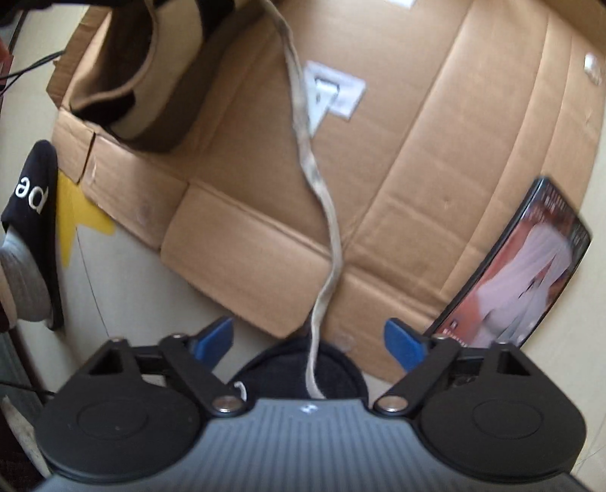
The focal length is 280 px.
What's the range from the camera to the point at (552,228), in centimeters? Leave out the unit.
14.1
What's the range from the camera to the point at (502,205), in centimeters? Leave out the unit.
15.7
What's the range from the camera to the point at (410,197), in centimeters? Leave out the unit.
16.9
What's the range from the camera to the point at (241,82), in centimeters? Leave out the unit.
17.4
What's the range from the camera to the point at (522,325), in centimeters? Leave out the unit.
15.5
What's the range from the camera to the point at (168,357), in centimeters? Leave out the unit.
7.1
